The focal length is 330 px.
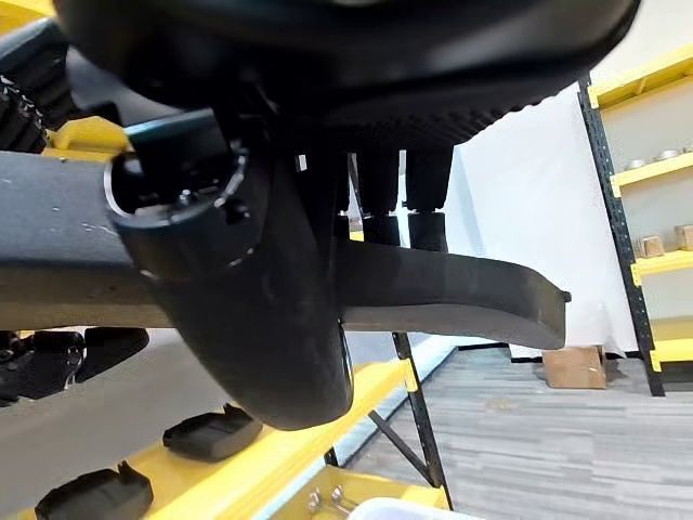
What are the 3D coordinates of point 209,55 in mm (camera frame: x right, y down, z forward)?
(-19, -29, 45)

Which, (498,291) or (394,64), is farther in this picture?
(498,291)

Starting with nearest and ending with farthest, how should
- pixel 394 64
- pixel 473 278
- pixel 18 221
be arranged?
pixel 394 64
pixel 18 221
pixel 473 278

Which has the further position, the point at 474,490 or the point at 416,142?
the point at 474,490

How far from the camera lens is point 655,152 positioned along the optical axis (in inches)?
61.55

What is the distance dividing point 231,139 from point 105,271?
0.143 feet

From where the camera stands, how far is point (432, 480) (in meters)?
0.982

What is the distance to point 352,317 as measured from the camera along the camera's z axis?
0.294 feet

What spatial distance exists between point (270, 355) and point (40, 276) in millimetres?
52

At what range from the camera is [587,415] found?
1554 mm

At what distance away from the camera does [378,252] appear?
0.092 m

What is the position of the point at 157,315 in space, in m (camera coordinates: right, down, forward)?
(-0.050, 0.012, 0.087)

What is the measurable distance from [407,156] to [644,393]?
215.6 cm

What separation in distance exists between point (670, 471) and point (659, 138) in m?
1.454

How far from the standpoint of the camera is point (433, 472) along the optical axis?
3.205 feet

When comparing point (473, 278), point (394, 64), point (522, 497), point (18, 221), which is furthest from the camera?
point (522, 497)

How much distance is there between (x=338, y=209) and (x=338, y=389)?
4.9 cm

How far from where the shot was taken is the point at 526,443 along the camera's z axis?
1.487 meters

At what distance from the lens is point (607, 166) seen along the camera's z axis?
1547mm

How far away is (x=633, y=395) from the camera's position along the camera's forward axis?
1.584m

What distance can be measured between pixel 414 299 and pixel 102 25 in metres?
0.080

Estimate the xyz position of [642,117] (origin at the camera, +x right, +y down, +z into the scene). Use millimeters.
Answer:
(1453, -746, 1580)

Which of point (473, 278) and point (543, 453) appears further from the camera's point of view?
point (543, 453)
